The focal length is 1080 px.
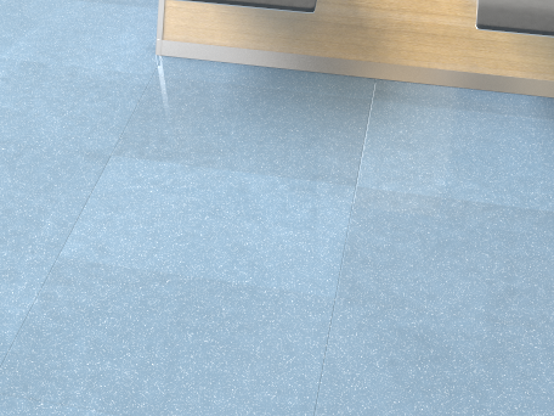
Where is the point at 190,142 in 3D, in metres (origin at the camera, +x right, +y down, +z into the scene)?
(-0.27, -0.20, 3.30)

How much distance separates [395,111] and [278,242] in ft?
2.58

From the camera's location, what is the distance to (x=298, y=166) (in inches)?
127

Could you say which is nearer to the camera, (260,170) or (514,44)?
(260,170)

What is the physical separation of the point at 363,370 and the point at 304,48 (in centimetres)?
143

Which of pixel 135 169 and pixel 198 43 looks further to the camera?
pixel 198 43

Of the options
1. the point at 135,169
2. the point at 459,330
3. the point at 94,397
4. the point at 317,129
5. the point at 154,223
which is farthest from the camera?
the point at 317,129

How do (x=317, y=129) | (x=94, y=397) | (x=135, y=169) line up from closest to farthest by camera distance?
(x=94, y=397) < (x=135, y=169) < (x=317, y=129)

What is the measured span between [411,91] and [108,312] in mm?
1406

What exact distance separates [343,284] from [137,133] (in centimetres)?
91

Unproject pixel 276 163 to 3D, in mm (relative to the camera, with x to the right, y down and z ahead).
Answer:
(-3, -133, 3224)

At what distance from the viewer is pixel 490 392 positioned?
2.52 metres

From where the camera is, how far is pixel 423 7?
3562mm

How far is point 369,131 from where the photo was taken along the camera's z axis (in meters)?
3.38

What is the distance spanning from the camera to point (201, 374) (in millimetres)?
2526

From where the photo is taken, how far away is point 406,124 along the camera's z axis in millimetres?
3423

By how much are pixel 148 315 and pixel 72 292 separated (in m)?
0.22

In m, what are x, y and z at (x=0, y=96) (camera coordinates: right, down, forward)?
(-0.91, -0.36, 3.47)

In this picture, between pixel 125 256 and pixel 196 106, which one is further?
pixel 196 106

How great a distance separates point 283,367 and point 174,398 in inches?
10.7

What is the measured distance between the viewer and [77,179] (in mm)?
3121

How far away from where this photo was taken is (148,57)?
371 centimetres

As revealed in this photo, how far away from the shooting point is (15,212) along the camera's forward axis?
2.98m
